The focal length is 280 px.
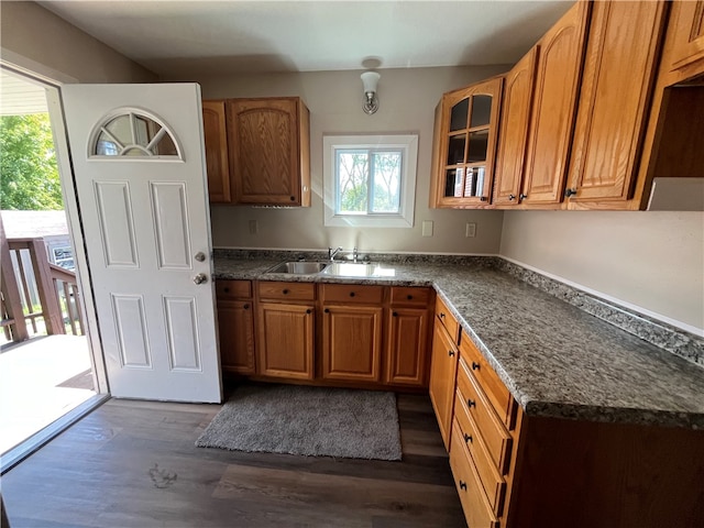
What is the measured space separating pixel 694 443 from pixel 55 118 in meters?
3.13

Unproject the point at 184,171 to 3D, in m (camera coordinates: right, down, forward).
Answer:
(-1.00, -0.55, 1.66)

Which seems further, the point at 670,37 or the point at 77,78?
the point at 77,78

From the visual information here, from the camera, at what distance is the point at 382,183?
2.38m

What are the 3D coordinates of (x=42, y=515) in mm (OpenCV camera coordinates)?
(-1386, 1125, 1252)

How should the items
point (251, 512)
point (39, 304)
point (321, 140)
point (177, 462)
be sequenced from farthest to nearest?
point (39, 304), point (321, 140), point (177, 462), point (251, 512)

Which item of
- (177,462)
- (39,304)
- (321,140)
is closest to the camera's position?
(177,462)

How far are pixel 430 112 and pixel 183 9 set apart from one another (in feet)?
5.54

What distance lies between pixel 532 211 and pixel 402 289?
40.7 inches

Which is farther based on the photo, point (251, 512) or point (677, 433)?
point (251, 512)

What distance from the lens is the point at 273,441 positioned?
5.39 ft

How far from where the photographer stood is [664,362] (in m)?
0.91

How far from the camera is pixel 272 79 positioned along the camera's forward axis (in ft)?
7.41

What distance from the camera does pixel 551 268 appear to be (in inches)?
66.4

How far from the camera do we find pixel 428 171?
2.27 meters

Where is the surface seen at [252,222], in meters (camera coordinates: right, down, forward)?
(-0.88, -0.37, 2.48)

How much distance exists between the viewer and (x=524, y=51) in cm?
189

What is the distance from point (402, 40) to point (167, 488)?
2834 mm

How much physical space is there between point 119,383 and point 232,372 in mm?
756

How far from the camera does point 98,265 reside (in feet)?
5.98

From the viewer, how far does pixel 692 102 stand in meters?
0.78

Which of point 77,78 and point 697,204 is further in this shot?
point 77,78

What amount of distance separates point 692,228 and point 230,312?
2363 millimetres
